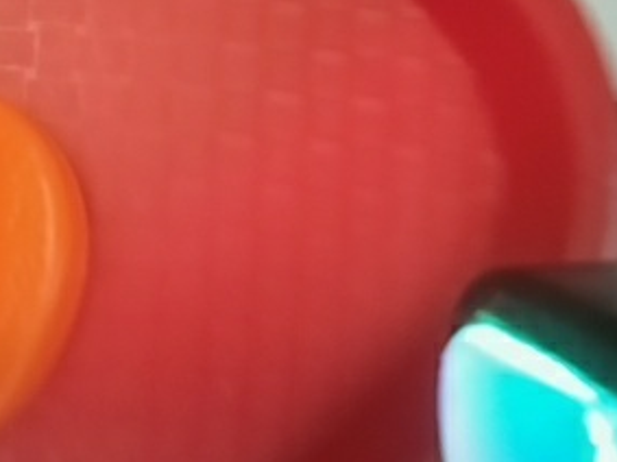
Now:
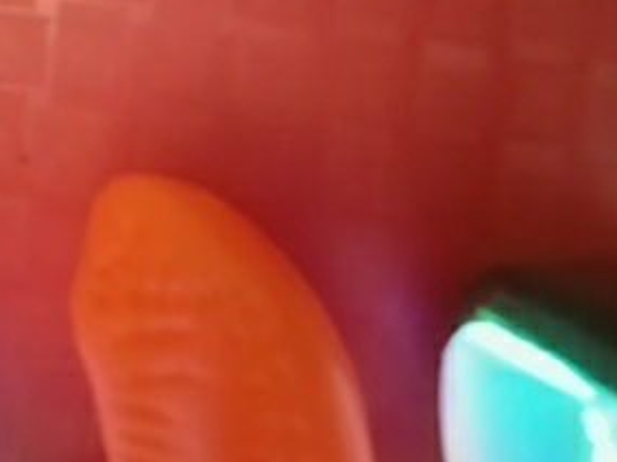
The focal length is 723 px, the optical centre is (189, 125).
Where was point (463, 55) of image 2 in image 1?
[157, 40]
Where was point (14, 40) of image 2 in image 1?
out of view
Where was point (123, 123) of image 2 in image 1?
out of view
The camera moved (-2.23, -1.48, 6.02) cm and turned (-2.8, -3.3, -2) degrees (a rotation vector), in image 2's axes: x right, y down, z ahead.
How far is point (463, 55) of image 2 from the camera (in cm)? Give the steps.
Match in image 1: (157, 40)
Lens distortion: small
Without the rotation = (157, 40) rotated by (2.8, 3.3, 2) degrees = (202, 4)
Shift in x = 202 − 463 = -261 px
Pixels from centre = 202 − 189 = 13 px
Depth = (focal length × move right − pixels from centre × move ahead) ÷ shift = (723 × (-2.23) − 13 × 6.02) ÷ (-261) = (-1612.29 − 78.26) ÷ (-261) = -1690.55 ÷ (-261) = 6.5 cm
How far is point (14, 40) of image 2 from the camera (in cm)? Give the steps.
Match in image 1: out of view, so can't triangulate
Estimated depth ≈ 6.2 cm
